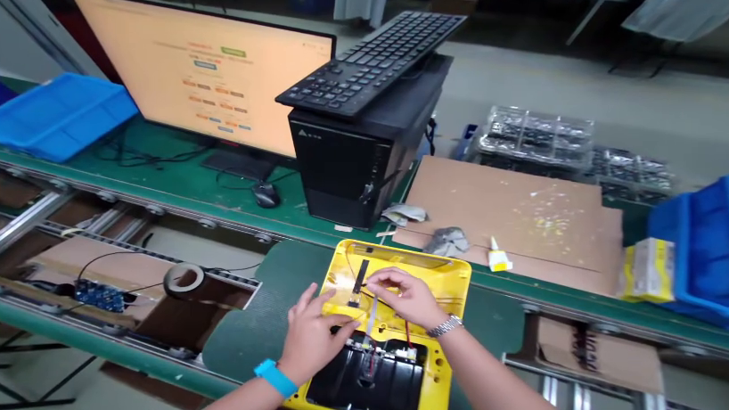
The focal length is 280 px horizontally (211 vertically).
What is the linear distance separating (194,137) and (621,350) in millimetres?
1754

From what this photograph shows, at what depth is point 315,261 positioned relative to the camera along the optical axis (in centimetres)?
64.2

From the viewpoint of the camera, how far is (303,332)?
344mm

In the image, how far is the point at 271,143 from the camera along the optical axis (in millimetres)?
698

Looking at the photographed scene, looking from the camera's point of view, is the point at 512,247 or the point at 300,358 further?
the point at 512,247

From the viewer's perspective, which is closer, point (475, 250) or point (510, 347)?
point (510, 347)

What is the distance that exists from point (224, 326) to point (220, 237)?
120.8cm

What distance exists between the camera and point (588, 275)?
67.0 cm

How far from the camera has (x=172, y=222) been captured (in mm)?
1512

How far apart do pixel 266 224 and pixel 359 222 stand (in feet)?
0.819

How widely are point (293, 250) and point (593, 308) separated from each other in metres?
0.713

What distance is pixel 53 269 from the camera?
868mm

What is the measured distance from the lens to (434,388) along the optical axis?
1.208ft

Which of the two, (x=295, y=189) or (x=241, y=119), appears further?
(x=295, y=189)

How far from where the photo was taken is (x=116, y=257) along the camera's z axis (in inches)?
37.14

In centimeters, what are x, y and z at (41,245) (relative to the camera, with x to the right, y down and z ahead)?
(-136.9, 21.7, 103.6)

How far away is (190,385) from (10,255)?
1205 mm

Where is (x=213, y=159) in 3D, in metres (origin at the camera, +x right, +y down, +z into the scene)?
(-0.451, -0.178, 0.837)

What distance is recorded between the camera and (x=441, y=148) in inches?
79.59

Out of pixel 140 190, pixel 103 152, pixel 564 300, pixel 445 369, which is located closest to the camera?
pixel 445 369

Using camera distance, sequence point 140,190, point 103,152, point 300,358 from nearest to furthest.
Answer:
point 300,358 → point 140,190 → point 103,152

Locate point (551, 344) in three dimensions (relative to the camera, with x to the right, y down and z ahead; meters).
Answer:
(0.509, 0.503, 0.732)

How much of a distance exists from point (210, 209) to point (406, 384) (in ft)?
2.206
